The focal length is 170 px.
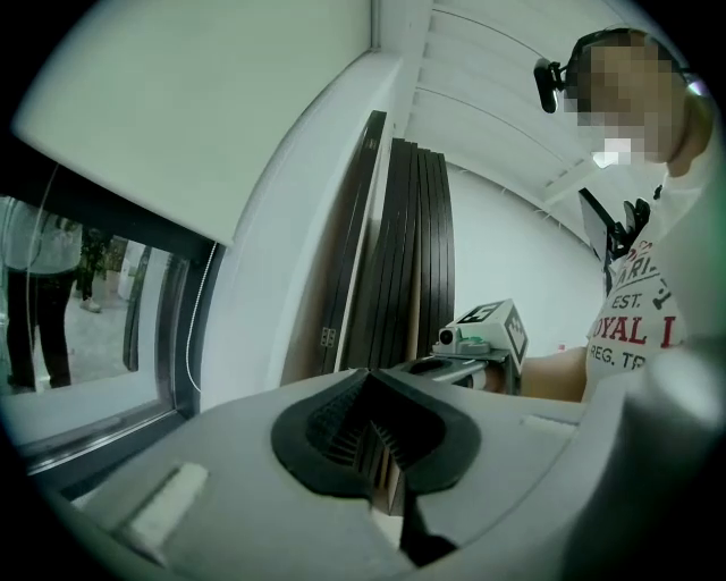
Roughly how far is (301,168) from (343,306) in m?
0.429

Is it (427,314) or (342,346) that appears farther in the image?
(427,314)

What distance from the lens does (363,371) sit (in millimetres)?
100

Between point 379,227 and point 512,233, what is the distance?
183.5 cm

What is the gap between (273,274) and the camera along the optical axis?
408 millimetres

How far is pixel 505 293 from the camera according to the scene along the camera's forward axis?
55.35 inches

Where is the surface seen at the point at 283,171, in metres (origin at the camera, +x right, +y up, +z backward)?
(-0.249, 0.357, -0.435)

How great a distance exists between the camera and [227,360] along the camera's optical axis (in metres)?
0.393

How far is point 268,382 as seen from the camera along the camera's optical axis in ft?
1.266

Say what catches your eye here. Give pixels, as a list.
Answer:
- blind [204,103]

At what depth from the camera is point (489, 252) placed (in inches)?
57.39

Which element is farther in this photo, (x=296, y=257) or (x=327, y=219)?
(x=327, y=219)

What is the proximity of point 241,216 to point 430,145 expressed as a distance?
198.3 cm

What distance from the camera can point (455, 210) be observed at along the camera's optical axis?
59.47 inches

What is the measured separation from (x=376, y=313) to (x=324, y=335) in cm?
18.8

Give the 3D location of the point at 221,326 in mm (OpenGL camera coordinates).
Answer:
(-411, -109, -403)

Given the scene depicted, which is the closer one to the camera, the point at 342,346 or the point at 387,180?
the point at 342,346

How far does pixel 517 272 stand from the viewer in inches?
56.17
